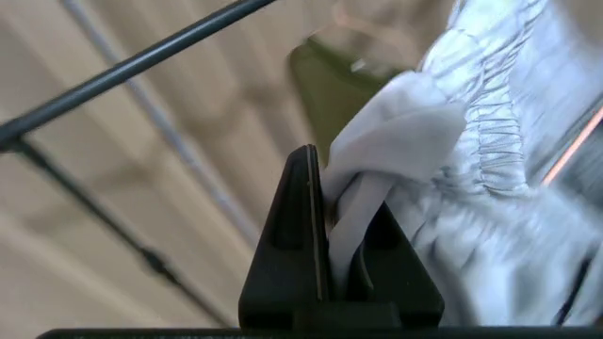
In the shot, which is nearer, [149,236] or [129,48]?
[129,48]

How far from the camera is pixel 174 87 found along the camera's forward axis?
0.592 meters

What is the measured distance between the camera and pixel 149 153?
66.6 centimetres

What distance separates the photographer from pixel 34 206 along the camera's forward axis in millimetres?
645

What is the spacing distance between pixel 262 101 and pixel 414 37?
0.398 metres

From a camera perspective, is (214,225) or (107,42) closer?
(107,42)

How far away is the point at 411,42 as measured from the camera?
28.96 inches

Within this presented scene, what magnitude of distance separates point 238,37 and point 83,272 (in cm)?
71.7

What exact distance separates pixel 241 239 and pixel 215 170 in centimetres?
26.8

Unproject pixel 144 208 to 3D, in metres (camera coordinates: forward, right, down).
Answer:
(0.747, -0.382, 0.096)

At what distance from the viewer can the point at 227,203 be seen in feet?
2.740

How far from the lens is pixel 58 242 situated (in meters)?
0.713

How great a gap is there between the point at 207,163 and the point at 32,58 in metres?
0.362

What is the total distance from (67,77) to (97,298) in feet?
2.130

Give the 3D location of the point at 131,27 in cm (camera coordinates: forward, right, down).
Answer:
(51.8, -28.9, -24.4)

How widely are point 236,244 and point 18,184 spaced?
1.731ft

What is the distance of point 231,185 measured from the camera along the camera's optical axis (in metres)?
0.791

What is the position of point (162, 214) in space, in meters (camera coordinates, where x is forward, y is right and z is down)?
(0.778, -0.351, 0.114)

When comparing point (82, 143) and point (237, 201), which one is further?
point (237, 201)

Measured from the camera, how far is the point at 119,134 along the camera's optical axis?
2.011 ft

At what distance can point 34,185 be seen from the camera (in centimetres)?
61.9
